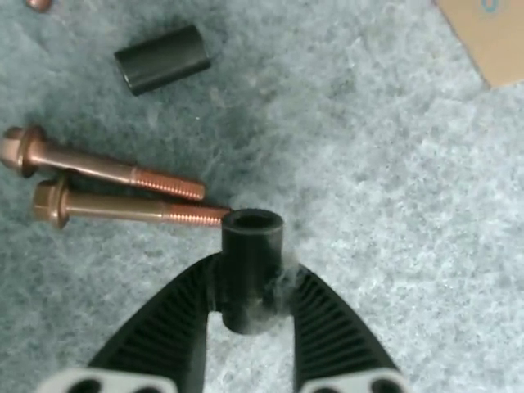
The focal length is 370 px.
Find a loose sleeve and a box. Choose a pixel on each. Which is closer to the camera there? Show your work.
Loose sleeve: pixel (162, 60), depth ≈ 14.1 cm
Box: pixel (491, 33), depth ≈ 16.6 cm
Compare the depths: 14.1 < 16.6
Closer: loose sleeve
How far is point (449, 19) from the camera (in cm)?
17.8
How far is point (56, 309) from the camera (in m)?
0.15
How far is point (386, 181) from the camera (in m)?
0.17
